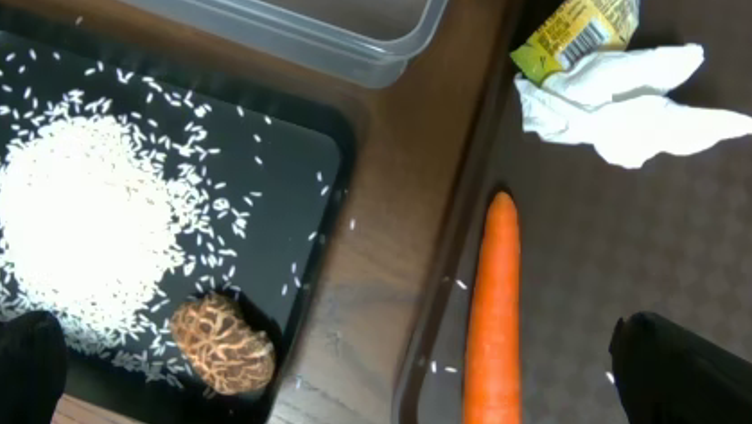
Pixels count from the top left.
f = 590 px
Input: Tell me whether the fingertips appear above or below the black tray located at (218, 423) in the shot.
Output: above
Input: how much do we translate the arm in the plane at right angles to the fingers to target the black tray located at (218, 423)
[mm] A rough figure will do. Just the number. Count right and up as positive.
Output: -69, -210
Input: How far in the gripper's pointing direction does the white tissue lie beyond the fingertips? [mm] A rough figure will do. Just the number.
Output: 232
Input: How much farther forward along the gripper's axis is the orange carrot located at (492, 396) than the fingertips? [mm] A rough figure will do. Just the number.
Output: 142
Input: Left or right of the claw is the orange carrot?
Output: right
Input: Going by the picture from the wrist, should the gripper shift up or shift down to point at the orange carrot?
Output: down
